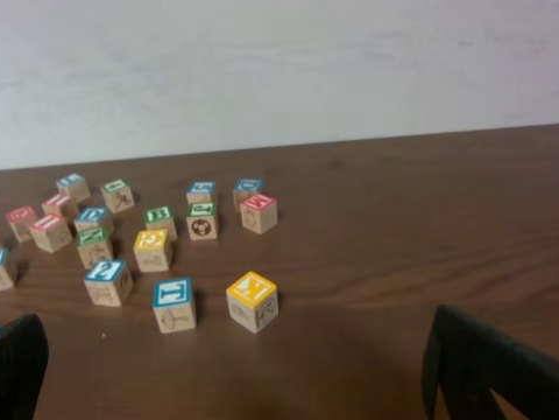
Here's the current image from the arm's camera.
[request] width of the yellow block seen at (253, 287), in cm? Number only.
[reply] 2.8
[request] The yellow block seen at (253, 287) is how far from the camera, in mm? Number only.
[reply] 301
